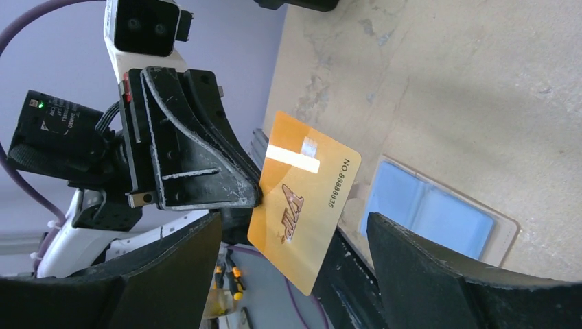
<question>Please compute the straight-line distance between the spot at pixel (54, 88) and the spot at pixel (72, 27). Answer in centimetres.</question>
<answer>roughly 11.8 centimetres</answer>
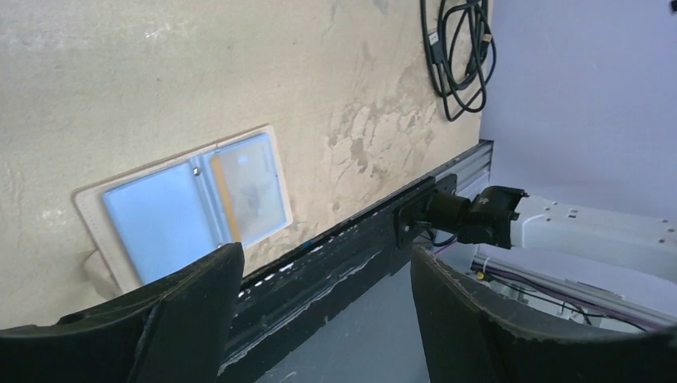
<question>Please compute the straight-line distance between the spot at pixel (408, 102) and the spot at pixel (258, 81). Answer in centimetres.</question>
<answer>roughly 25.3 centimetres</answer>
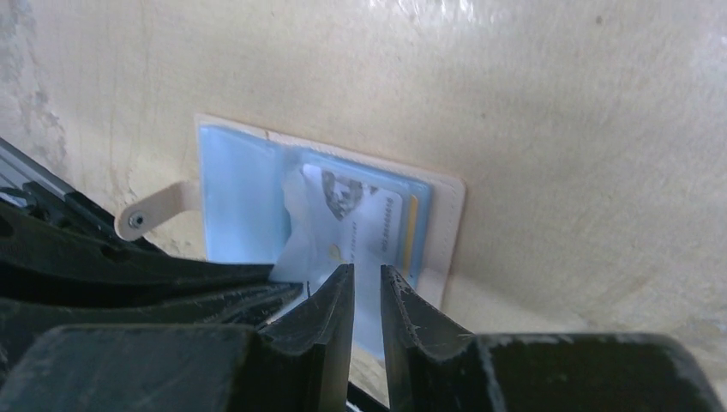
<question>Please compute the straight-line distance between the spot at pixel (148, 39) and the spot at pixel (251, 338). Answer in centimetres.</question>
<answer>roughly 24.3 centimetres</answer>
